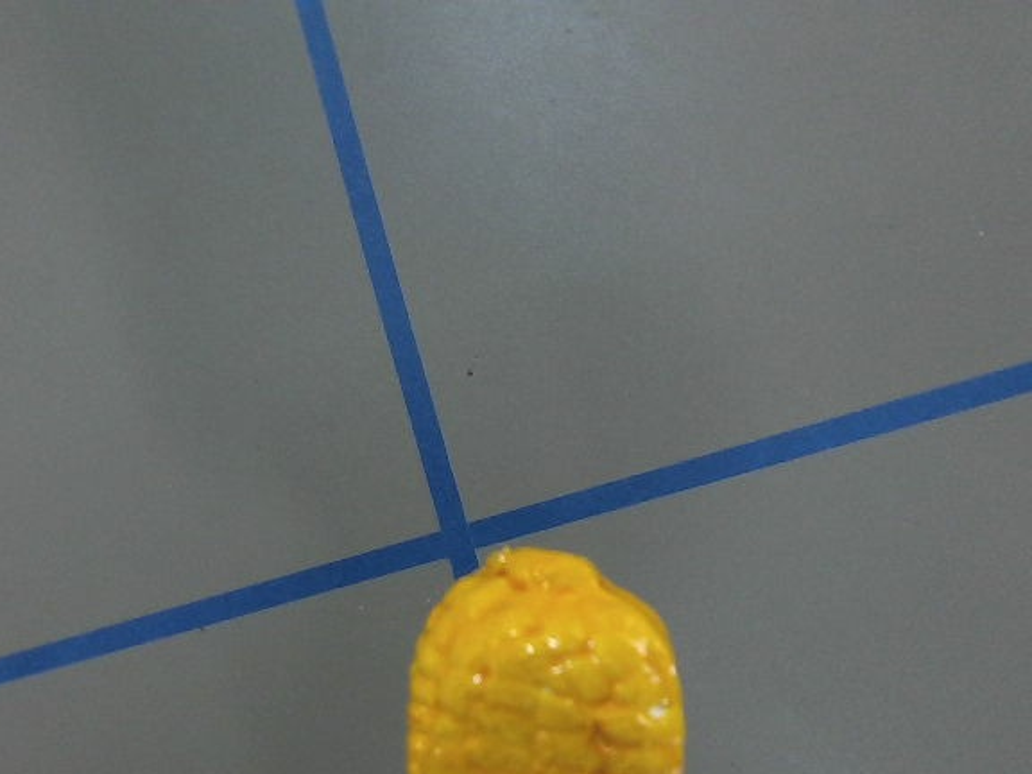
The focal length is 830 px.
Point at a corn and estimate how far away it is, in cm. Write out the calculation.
Pixel: (549, 733)
Endpoints: (411, 704), (681, 704)
Span in the image = 681 − 411 = 270 px
Real span ≈ 4.5 cm
Distance = focal length × real span / span in the image = 830 × 4.5 / 270 = 13.8 cm
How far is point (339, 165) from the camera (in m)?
0.313
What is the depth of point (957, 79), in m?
0.290
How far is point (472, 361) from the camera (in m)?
0.306
